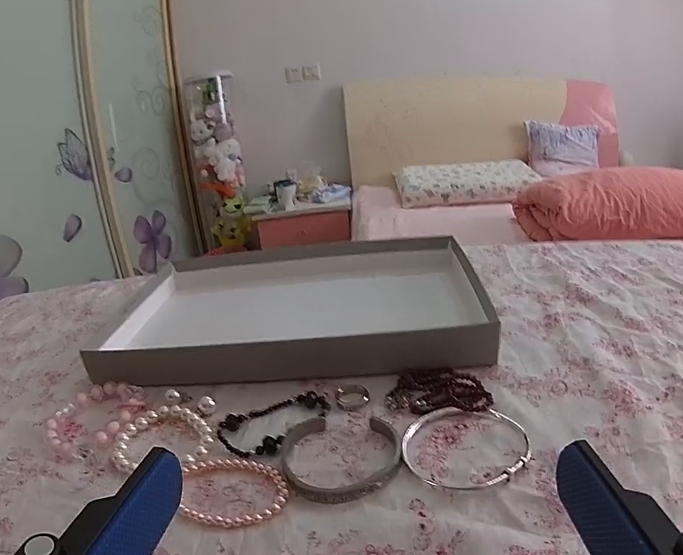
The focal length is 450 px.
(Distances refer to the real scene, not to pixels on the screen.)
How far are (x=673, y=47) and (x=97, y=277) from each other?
3.286 meters

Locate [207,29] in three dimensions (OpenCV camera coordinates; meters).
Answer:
(-0.739, -1.357, 2.122)

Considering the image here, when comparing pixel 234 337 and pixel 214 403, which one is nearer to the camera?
pixel 214 403

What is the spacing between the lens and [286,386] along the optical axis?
0.313 metres

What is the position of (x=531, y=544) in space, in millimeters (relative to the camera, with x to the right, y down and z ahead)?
(85, 119, 164)

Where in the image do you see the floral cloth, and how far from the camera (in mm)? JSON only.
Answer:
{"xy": [628, 430], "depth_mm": 216}

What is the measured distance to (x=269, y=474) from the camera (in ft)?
0.754

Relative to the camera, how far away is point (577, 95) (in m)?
2.085

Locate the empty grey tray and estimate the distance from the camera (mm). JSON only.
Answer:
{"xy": [291, 349], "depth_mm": 305}

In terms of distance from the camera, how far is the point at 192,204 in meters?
2.433

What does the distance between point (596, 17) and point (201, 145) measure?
2.286 metres

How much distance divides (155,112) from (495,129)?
5.628 ft

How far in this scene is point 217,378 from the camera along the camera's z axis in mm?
320

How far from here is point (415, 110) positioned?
218.8cm

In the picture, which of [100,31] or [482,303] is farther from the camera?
[100,31]

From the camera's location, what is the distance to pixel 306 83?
7.307 ft

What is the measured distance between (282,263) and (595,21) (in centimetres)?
255.3

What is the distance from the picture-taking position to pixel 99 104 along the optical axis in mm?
1488

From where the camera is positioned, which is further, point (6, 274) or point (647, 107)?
point (647, 107)
